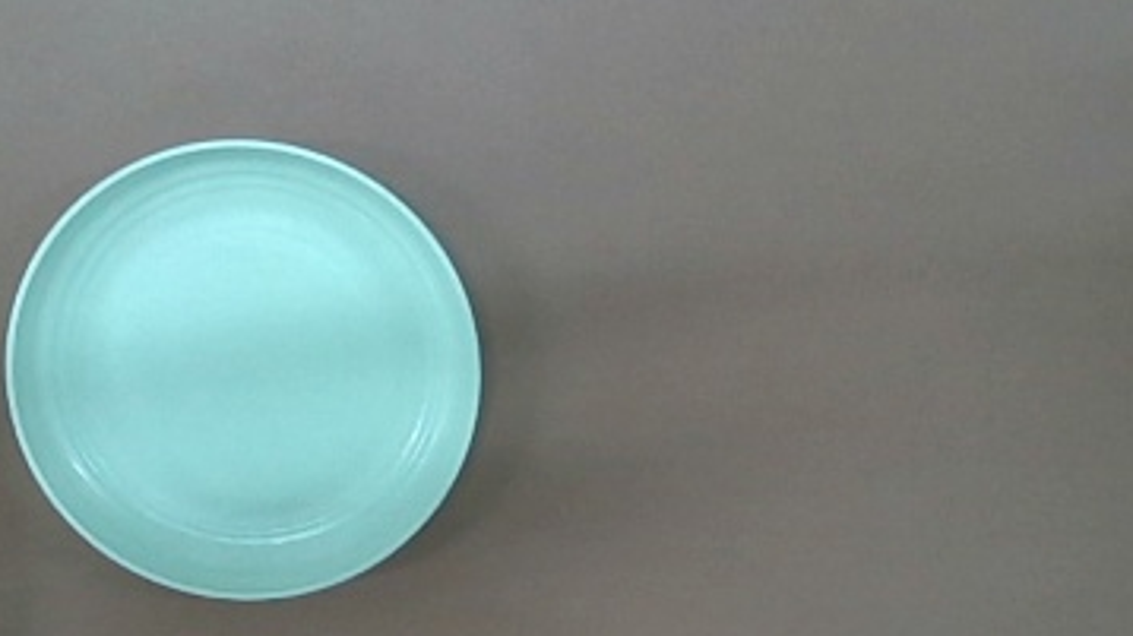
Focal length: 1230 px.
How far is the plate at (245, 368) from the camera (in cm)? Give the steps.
Physical size ≈ 19.8 cm
Opposite edges: (7, 370), (482, 370)
Size in pixels = 482 - 7 = 475 px
Distance = focal length * physical size / size in pixels = 1230 * 19.8 / 475 = 51.3 cm
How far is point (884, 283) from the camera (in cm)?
53.5
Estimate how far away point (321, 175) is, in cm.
50.4
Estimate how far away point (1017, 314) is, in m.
0.54
